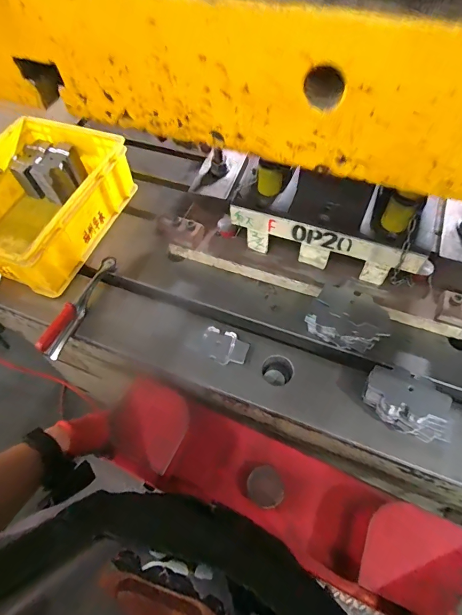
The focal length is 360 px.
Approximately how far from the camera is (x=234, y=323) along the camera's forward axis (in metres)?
0.642

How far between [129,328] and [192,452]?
0.251 metres

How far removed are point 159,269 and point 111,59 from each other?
511 millimetres

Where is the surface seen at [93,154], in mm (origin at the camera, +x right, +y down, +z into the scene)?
(-304, -338, 805)

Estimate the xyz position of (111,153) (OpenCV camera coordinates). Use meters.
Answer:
(-0.237, -0.304, 0.722)

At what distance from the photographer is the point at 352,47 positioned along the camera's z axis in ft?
0.606

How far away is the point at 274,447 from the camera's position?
0.645 meters

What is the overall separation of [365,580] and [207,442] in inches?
11.73

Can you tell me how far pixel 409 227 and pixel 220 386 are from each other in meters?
0.385

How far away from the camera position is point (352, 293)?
2.030 feet

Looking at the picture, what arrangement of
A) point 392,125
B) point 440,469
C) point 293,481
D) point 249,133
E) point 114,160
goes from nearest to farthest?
point 392,125, point 249,133, point 440,469, point 293,481, point 114,160

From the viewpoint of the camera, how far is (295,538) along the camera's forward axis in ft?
1.865

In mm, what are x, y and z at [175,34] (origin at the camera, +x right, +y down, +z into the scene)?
(-32, -160, 214)

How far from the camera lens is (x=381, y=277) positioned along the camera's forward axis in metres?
0.616

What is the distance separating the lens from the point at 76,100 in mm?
281

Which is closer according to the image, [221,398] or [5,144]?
[221,398]

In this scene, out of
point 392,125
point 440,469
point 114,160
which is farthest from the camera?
point 114,160

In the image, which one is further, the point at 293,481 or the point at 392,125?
the point at 293,481

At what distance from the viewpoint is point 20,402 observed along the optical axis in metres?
2.290

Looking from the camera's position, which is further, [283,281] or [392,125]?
[283,281]

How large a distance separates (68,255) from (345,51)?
0.633 meters

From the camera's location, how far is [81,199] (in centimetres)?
68.4

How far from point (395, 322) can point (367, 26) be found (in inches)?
21.03
